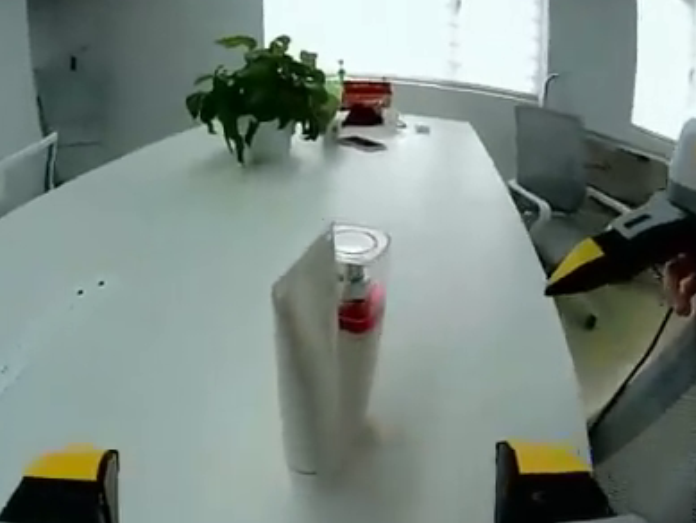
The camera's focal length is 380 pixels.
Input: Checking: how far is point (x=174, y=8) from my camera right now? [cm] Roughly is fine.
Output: Approx. 205 centimetres.
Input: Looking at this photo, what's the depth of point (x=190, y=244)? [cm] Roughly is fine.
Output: Approx. 55 centimetres.
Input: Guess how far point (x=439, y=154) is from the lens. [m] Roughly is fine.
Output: Approx. 1.07 metres.
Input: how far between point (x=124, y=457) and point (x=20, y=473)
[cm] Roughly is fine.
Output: Approx. 11 centimetres.
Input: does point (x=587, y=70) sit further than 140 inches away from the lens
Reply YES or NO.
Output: NO.
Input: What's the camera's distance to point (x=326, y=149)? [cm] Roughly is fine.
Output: Approx. 106 centimetres.
